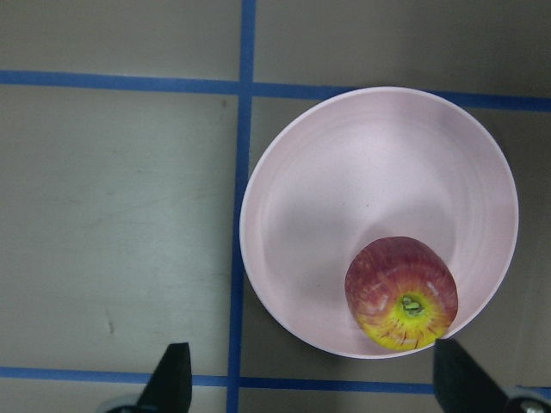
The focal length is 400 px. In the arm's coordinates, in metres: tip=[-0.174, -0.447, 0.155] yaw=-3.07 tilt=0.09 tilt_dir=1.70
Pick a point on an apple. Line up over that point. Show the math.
Apple: pixel (400, 290)
Spot straight below the gripper: (292, 245)
Offset right in the picture ≈ 0.063 m
Offset up in the picture ≈ -0.011 m
Picture right, in the arm's axes = (cos(yaw), sin(yaw)) = (cos(-3.07), sin(-3.07)) = (-0.997, -0.072)
Picture up, in the arm's axes = (-sin(yaw), cos(yaw)) = (0.072, -0.997)
Move = offset right · picture right + offset up · picture up = 0.063 · (-0.997, -0.072) + (-0.011) · (0.072, -0.997) = (-0.064, 0.006) m
New position = tip + move = (-0.174, -0.447) + (-0.064, 0.006) = (-0.238, -0.441) m
Length of the move = √((-0.064)² + 0.006²) = 0.064 m
Lined up already (within 0.02 m)? 0.064 ≥ 0.02, so no
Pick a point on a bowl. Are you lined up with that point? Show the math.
Bowl: pixel (380, 163)
Spot straight below the gripper: (292, 245)
Offset right in the picture ≈ 0.066 m
Offset up in the picture ≈ 0.062 m
Picture right, in the arm's axes = (cos(yaw), sin(yaw)) = (cos(-3.07), sin(-3.07)) = (-0.997, -0.072)
Picture up, in the arm's axes = (-sin(yaw), cos(yaw)) = (0.072, -0.997)
Move = offset right · picture right + offset up · picture up = 0.066 · (-0.997, -0.072) + 0.062 · (0.072, -0.997) = (-0.061, -0.067) m
New position = tip + move = (-0.174, -0.447) + (-0.061, -0.067) = (-0.235, -0.514) m
Length of the move = √((-0.061)² + (-0.067)²) = 0.091 m
Lined up (within 0.02 m)? 0.091 ≥ 0.02, so no
